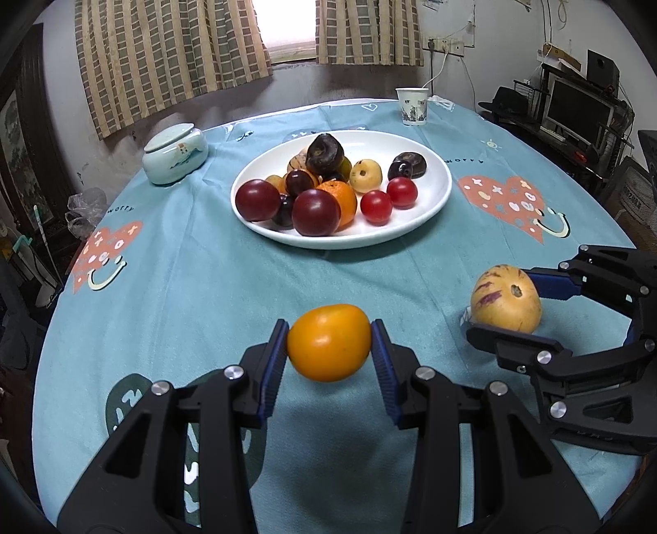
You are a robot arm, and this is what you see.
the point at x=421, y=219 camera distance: 0.198 meters
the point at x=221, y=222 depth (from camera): 0.274 meters
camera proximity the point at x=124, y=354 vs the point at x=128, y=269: The point at x=124, y=354
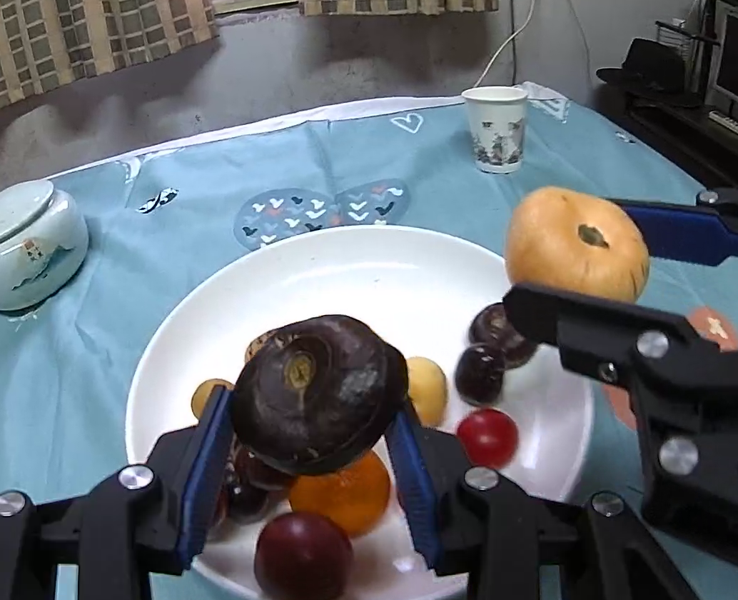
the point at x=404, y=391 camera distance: 0.111 meters
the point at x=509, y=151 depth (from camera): 0.427 meters
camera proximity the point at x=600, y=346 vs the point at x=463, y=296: The point at x=600, y=346
